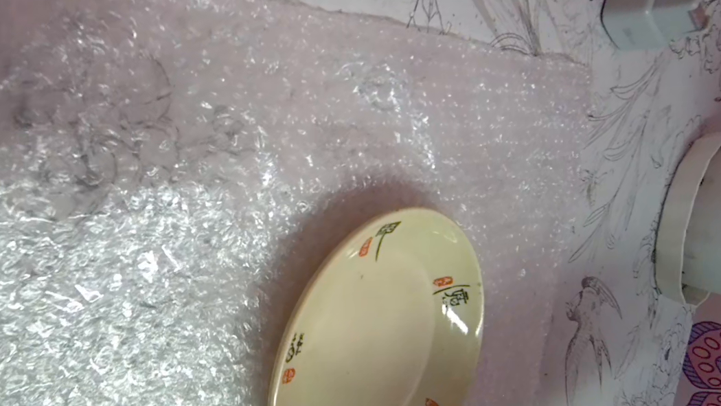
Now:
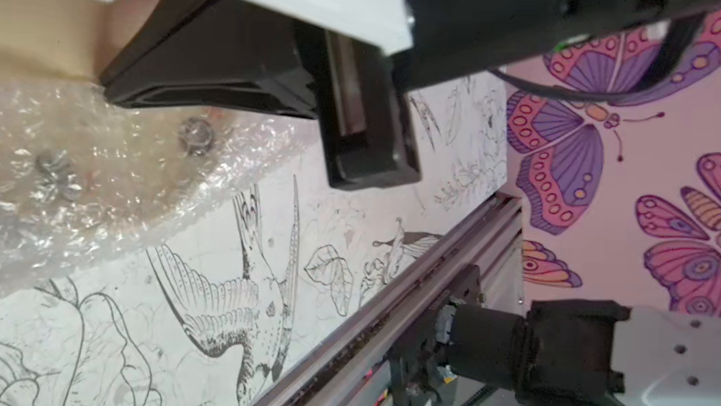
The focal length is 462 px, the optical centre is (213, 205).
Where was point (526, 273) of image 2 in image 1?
out of view
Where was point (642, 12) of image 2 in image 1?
moved
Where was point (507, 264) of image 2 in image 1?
out of view
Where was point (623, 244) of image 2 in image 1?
out of view
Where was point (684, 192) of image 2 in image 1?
out of view
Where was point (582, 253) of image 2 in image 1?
out of view
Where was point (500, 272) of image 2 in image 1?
out of view
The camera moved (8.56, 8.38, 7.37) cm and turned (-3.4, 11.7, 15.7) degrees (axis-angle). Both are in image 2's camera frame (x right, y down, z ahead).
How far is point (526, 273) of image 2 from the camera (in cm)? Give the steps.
Same point in image 1: out of view, so can't triangulate
Depth by eye ≈ 63.6 cm
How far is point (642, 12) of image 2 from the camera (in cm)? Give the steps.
Same point in image 1: it moved, so can't triangulate
Depth by eye ≈ 9.8 cm
